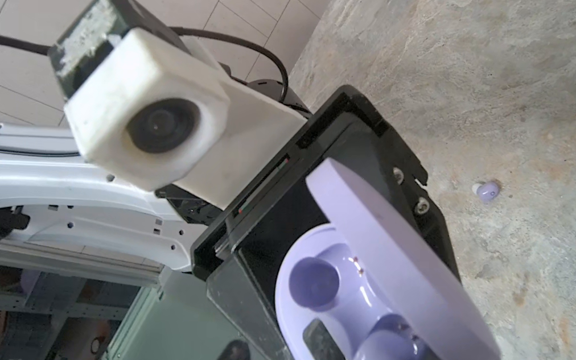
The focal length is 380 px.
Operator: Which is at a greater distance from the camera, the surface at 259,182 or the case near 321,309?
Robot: surface at 259,182
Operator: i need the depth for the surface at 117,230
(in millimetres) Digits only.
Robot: 446
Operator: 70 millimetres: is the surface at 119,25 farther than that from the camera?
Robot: yes
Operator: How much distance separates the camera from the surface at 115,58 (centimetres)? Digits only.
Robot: 10.2
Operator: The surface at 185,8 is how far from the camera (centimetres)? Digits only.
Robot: 70.3
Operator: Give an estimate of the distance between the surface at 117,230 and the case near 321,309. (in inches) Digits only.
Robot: 15.0
